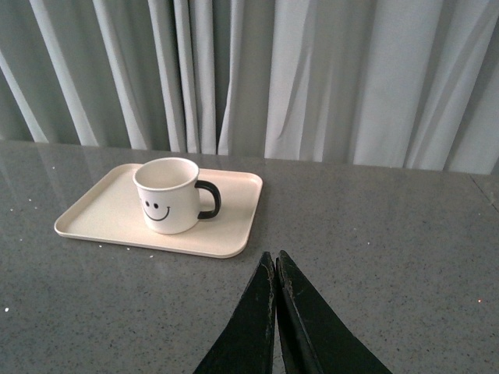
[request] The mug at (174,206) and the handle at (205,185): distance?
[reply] 5.4cm
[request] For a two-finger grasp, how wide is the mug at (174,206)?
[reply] 10.2cm
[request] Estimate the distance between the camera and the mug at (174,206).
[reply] 43.9cm
